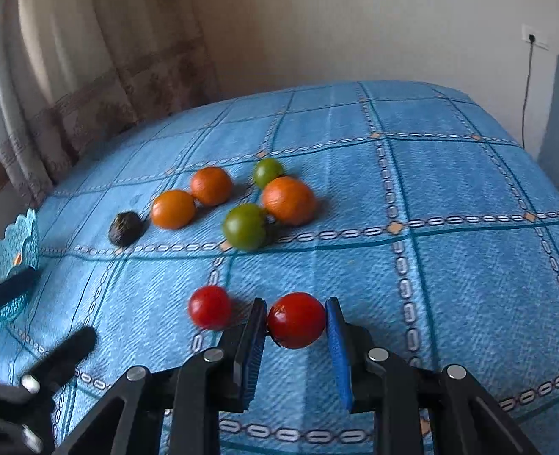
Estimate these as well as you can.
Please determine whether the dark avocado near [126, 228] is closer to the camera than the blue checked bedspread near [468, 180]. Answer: no
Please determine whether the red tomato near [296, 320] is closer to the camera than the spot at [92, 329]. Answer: yes
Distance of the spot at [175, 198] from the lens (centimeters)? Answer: Somewhere near 21.5 cm.
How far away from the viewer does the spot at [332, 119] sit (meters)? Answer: I'd say 0.308 m.
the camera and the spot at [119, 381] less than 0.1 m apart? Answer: yes
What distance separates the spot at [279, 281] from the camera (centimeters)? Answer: 16.4 cm from the camera.
